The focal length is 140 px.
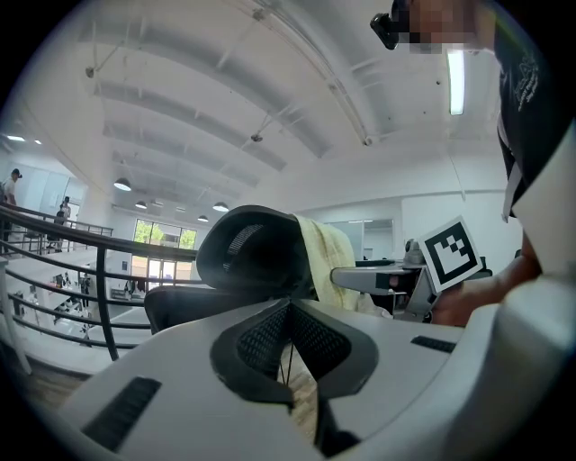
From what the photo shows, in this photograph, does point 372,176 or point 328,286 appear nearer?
point 328,286

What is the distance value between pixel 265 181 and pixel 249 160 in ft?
3.223

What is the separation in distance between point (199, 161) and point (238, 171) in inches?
49.14

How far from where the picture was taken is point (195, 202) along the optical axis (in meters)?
5.136

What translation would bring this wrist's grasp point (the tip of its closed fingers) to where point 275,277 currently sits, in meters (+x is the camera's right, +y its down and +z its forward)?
(-0.033, 0.040, 0.151)

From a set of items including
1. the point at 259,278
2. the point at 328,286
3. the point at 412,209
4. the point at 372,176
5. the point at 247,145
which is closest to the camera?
the point at 328,286

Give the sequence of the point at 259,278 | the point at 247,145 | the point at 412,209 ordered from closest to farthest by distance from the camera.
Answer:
the point at 259,278 → the point at 412,209 → the point at 247,145

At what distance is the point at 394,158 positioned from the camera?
204.6 cm

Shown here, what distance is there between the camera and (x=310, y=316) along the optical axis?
3.11 inches

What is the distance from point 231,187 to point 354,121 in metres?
4.501

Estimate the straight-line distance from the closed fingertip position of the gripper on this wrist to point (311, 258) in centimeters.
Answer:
7.2

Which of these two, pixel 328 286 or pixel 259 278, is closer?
pixel 328 286

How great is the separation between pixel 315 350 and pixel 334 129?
324.9 cm

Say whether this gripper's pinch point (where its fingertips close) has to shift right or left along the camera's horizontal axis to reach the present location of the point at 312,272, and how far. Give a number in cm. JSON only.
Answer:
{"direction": "right", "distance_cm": 2.4}

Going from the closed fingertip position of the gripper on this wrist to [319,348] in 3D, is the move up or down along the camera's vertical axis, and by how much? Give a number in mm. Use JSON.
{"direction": "down", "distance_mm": 19}

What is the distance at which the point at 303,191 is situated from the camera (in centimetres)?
339.5

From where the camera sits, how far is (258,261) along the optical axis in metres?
0.250

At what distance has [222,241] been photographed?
21.5cm

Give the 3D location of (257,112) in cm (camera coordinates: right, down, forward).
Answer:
(-59.8, -234.0, 214.4)

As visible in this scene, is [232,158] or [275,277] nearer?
[275,277]

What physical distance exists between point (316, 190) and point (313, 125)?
1.436 meters

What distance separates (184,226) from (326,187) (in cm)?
604.7

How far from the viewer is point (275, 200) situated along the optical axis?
4041 mm

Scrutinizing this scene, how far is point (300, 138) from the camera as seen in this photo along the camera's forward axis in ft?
8.498

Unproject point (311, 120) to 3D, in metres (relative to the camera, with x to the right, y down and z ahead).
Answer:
(0.460, -2.159, 2.204)

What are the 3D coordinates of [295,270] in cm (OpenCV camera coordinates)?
(1.4, 7.6, 25.3)

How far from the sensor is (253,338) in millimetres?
63
